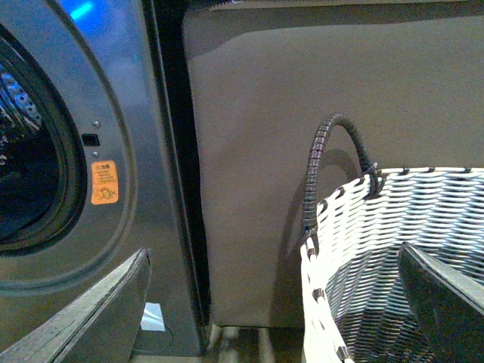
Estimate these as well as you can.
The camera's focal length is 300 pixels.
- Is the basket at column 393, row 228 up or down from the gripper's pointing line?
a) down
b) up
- a
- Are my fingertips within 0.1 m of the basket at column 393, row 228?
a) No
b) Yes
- a
